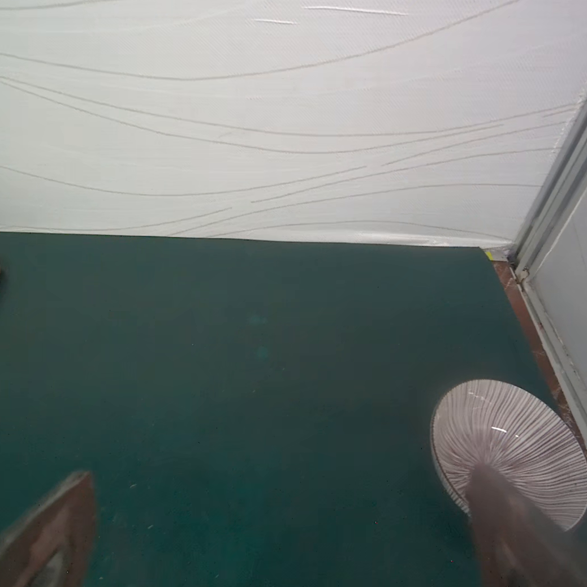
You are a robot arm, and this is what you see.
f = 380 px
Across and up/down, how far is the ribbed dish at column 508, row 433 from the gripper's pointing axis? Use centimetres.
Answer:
Move the gripper 21 cm to the right and 18 cm down.
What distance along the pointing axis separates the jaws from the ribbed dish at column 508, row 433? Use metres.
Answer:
0.19 m or so.
